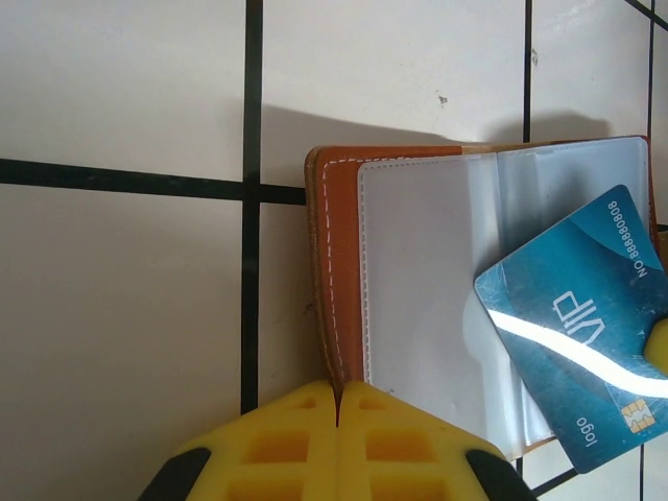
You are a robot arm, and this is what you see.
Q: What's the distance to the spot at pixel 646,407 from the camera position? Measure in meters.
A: 0.133
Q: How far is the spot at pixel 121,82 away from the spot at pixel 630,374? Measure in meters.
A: 0.160
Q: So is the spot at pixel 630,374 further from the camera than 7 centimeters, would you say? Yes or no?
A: yes
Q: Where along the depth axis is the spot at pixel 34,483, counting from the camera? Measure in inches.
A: 2.7
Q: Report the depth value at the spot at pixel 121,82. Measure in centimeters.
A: 7.4
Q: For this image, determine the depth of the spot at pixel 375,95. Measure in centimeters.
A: 10.5
